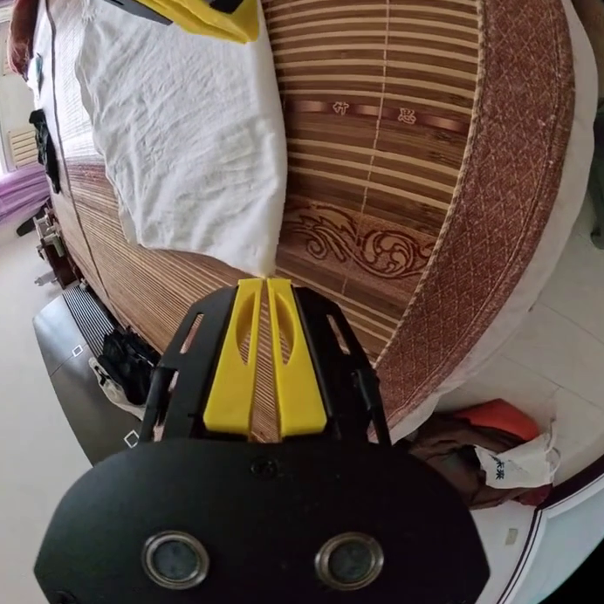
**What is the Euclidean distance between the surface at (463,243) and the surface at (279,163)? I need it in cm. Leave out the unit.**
16

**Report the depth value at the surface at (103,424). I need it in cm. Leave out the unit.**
106

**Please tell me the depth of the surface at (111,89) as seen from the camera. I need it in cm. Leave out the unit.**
23

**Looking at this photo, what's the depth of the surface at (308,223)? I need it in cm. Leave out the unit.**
23

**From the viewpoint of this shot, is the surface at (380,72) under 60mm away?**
no

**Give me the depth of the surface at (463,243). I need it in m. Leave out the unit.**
0.16

